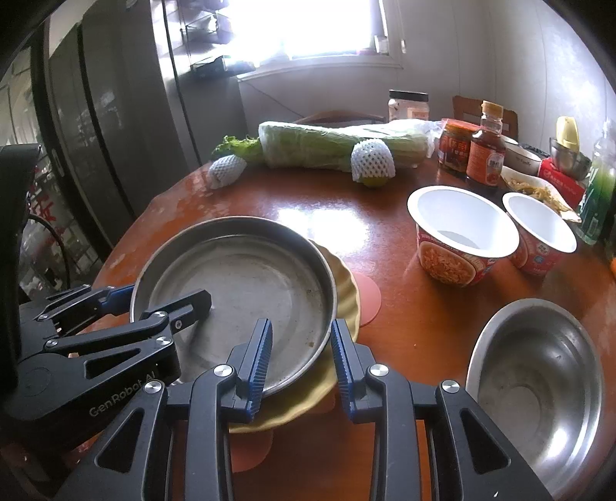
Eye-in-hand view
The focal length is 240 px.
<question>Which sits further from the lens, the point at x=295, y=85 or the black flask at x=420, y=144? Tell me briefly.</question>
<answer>I don't see a black flask.</answer>
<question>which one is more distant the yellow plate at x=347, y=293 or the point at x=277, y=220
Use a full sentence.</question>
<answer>Of the yellow plate at x=347, y=293 and the point at x=277, y=220, the one sitting further away is the point at x=277, y=220.</answer>
